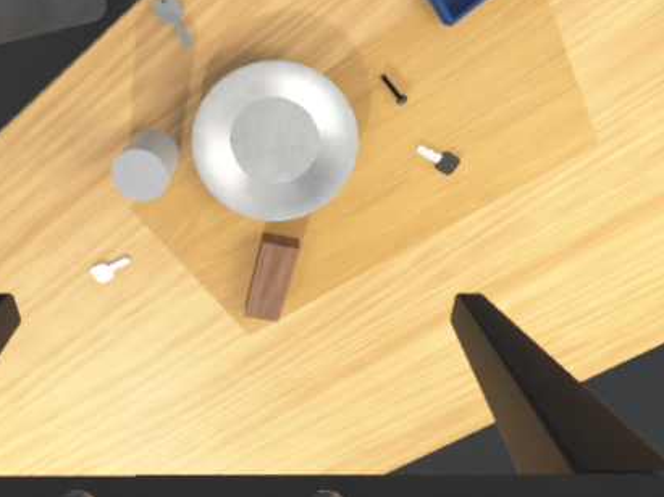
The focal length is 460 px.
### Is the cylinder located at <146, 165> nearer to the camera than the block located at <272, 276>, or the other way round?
For the block located at <272, 276> versus the cylinder located at <146, 165>, closer to the camera is the cylinder.

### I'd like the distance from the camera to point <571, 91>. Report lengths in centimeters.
The distance between the lens and point <571, 91> is 43.1 cm.

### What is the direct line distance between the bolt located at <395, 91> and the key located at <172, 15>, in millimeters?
A string stretched from the bolt located at <395, 91> to the key located at <172, 15> would measure 197 mm.

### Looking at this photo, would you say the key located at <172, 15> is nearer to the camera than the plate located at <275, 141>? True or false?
true

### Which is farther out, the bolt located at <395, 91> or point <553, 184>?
Of the bolt located at <395, 91> and point <553, 184>, the camera is farther from point <553, 184>.

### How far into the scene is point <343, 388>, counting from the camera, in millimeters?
Point <343, 388> sits 593 mm from the camera.

